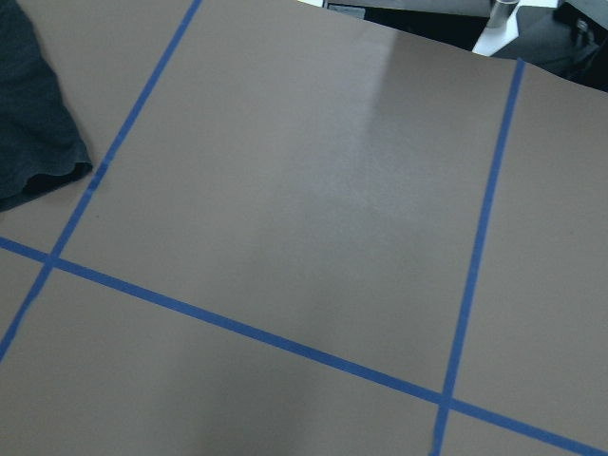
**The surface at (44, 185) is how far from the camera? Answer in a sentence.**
From where the picture was taken, the surface at (44, 185) is about 46.0 cm away.

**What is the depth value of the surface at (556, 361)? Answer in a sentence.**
The distance between the lens and the surface at (556, 361) is 42.0 cm.

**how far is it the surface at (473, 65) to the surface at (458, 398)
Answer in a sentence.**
Going straight from the surface at (473, 65) to the surface at (458, 398) covers 38.2 cm.

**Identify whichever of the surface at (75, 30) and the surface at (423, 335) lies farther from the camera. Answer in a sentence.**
Comparing the surface at (423, 335) and the surface at (75, 30), the more distant object is the surface at (75, 30).

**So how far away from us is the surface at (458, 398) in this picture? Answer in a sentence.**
The surface at (458, 398) has a depth from the camera of 40.6 cm.

